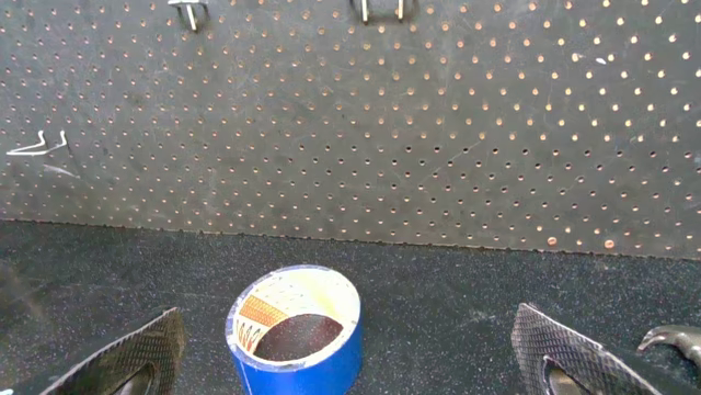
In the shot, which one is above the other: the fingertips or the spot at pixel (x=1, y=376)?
The fingertips
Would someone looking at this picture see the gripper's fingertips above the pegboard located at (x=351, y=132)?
No
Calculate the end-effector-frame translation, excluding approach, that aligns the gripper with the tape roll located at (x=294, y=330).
4.7 cm left, then 15.6 cm down
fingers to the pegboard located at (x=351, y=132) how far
Approximately 25.7 cm
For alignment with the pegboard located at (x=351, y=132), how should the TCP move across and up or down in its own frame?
0.3 cm left, then 3.0 cm down
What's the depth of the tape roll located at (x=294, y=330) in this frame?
Approximately 29.1 cm
